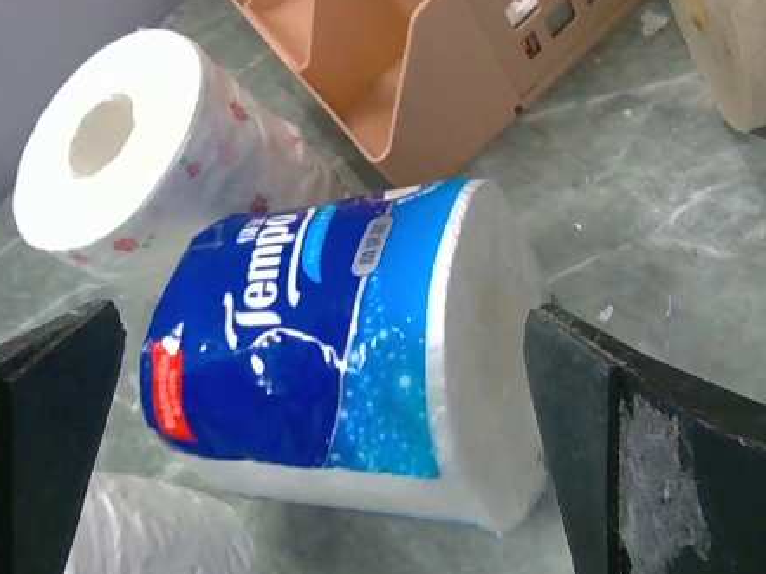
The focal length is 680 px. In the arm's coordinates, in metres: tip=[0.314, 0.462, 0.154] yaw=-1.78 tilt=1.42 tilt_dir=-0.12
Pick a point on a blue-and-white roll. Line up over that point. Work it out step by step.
Blue-and-white roll: pixel (333, 344)
Spot straight below the gripper: (415, 361)
Error right in the picture ~ -0.024 m
Error up in the picture ~ 0.009 m
Picture right, in the arm's axes = (cos(yaw), sin(yaw)) = (cos(-1.78), sin(-1.78)) = (-0.208, -0.978)
Picture up, in the arm's axes = (-sin(yaw), cos(yaw)) = (0.978, -0.208)
Move = error right * picture right + error up * picture up = -0.024 * (-0.208, -0.978) + 0.009 * (0.978, -0.208) = (0.014, 0.022) m
New position = tip + move = (0.314, 0.462) + (0.014, 0.022) = (0.328, 0.484) m
Length of the move = sqrt(0.014**2 + 0.022**2) = 0.026 m
Lined up before the move (within 0.02 m)? 0.026 >= 0.02, so no
